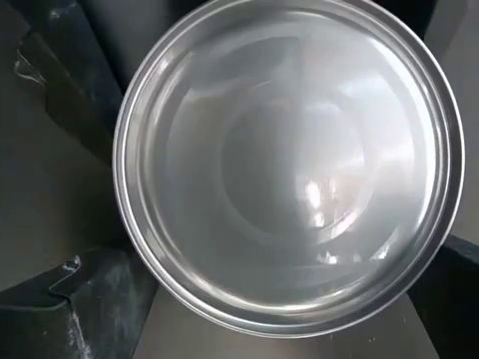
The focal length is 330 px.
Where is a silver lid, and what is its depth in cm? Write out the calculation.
Pixel: (288, 140)
Edge pixels: (114, 168), (462, 168)
Span in the image = 462 - 114 = 348 px
Real span ~ 8.3 cm
Depth = focal length * real span / span in the image = 330 * 8.3 / 348 = 7.9 cm
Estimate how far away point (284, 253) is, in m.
0.08
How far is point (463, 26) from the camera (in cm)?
11.6
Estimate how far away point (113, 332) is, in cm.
7.3
